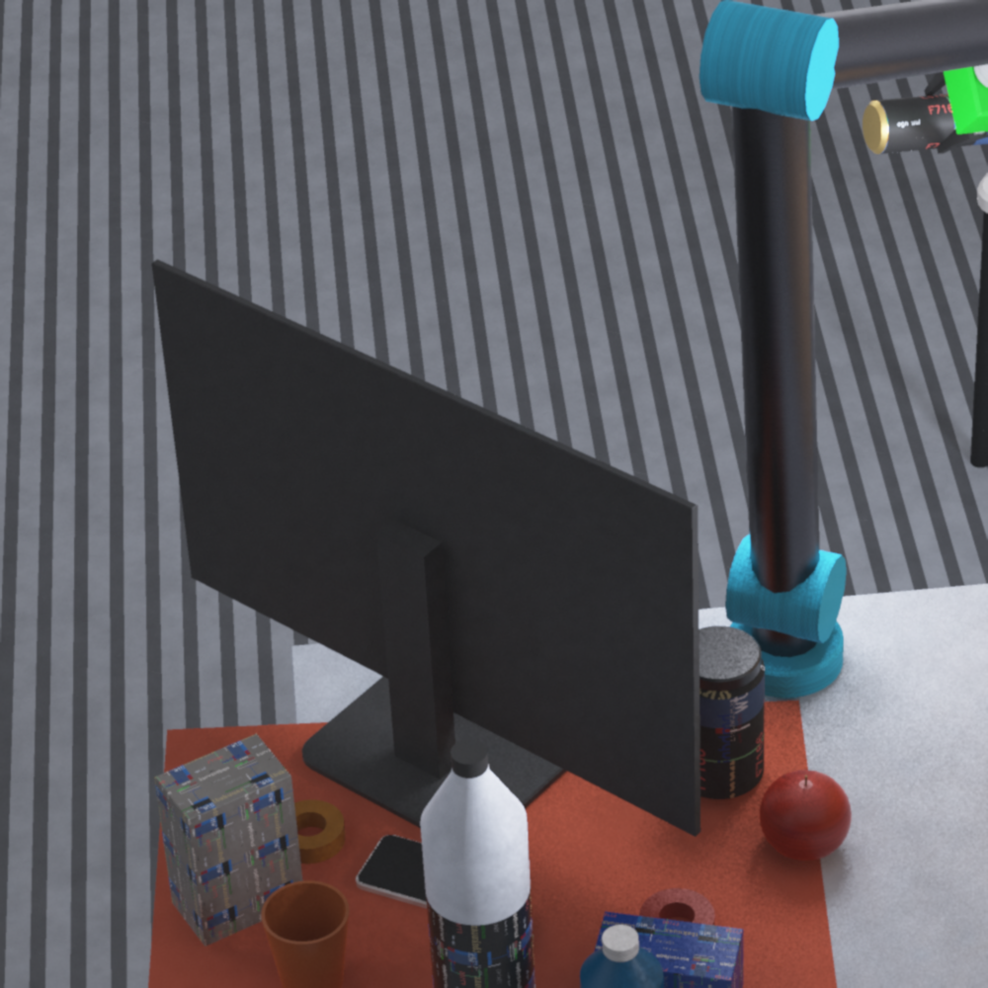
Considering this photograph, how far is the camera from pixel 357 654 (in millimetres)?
3309

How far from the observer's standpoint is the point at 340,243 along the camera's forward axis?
5.497m

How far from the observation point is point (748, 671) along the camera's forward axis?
124.85 inches

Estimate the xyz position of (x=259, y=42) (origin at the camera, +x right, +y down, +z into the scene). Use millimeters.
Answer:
(-397, -763, 5969)

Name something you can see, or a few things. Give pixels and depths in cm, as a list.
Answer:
- bottle (477, 878): 289.9 cm

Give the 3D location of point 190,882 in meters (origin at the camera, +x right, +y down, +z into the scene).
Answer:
(-0.267, 0.342, 3.108)

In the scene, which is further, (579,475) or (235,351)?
(235,351)

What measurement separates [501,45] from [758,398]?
287.4 centimetres

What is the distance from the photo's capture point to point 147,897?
173.40 inches

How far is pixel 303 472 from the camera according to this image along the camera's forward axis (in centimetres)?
320.9

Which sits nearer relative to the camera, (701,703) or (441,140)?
(701,703)

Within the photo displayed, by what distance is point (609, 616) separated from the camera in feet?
9.939

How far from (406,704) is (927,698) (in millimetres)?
503

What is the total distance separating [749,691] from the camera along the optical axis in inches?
125.16

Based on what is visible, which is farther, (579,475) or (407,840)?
(407,840)

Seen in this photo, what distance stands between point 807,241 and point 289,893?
722mm

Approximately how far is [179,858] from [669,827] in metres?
0.455

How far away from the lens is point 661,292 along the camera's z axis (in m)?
5.358
